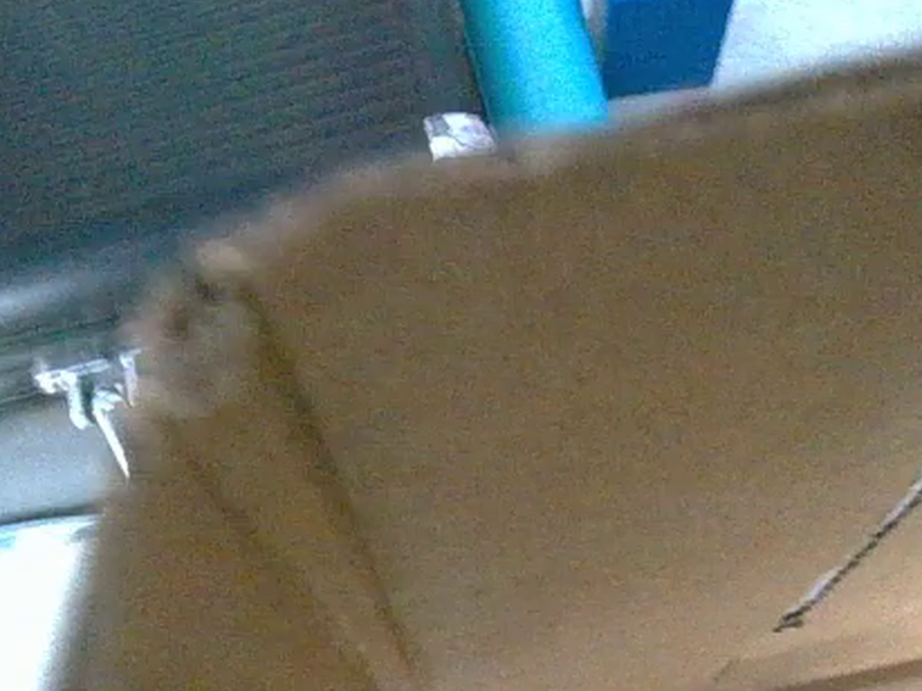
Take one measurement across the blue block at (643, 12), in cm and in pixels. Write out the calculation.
Real span ~ 3.4 cm
Endpoints: (593, 12), (730, 12)
Span in pixels = 730 - 593 = 137 px
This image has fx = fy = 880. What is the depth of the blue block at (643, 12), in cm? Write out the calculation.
Distance from the camera = focal length * real span / span in pixels = 880 * 3.4 / 137 = 21.8 cm
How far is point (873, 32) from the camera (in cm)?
24.7
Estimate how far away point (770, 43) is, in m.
0.250
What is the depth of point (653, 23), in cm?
22.4
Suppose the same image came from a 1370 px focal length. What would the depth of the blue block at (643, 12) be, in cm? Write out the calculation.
Distance from the camera = focal length * real span / span in pixels = 1370 * 3.4 / 137 = 34.0 cm
